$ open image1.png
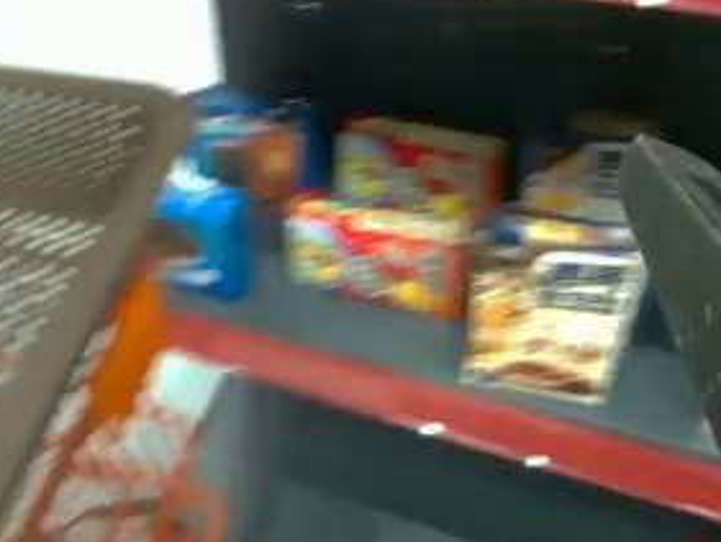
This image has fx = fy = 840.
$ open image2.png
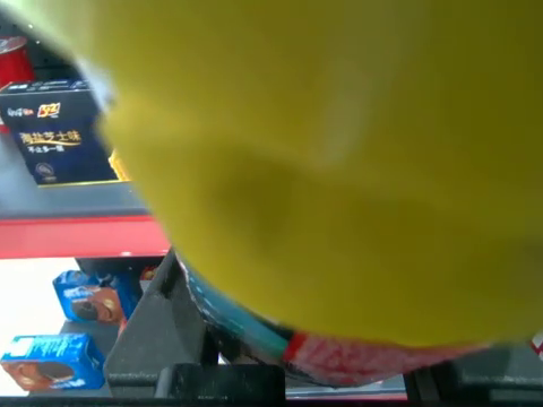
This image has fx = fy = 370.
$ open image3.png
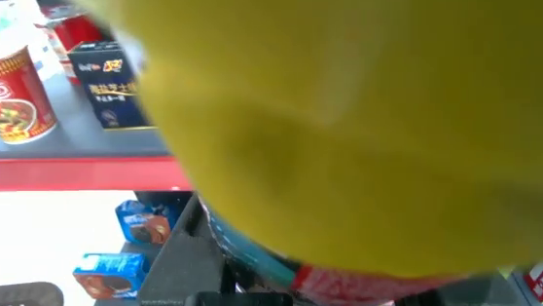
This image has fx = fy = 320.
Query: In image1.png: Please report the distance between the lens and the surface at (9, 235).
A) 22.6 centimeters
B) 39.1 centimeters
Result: B) 39.1 centimeters
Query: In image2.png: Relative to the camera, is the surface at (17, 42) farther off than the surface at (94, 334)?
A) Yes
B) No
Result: B) No
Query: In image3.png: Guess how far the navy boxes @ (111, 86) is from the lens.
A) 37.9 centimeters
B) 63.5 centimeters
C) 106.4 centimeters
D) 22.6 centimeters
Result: A) 37.9 centimeters
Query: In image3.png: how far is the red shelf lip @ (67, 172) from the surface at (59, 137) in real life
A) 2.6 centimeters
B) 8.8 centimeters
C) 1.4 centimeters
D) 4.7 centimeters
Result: D) 4.7 centimeters
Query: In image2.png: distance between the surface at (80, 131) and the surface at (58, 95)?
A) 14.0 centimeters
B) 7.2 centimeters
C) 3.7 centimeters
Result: C) 3.7 centimeters
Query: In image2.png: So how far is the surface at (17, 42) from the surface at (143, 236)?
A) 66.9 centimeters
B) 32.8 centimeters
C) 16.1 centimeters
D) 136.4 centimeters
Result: B) 32.8 centimeters
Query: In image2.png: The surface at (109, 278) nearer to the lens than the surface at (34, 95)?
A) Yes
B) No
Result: B) No
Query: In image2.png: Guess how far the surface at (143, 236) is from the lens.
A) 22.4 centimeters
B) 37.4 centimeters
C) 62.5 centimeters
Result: B) 37.4 centimeters
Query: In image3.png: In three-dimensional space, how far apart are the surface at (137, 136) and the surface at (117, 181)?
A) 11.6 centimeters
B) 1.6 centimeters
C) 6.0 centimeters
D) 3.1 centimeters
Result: C) 6.0 centimeters
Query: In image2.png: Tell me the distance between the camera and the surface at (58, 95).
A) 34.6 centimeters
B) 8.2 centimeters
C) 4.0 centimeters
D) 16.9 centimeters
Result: A) 34.6 centimeters
